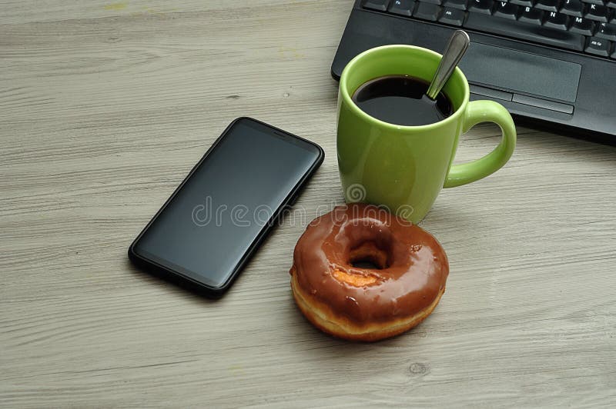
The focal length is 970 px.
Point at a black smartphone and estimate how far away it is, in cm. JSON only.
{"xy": [225, 205], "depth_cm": 67.0}
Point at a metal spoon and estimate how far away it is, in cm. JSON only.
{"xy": [448, 62], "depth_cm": 61.9}
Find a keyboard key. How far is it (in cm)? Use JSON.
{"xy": [524, 31], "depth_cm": 75.5}
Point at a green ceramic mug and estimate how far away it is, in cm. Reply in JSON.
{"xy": [410, 147], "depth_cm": 60.4}
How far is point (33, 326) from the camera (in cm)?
62.9
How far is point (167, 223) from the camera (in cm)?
65.9
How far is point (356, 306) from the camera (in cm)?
59.0
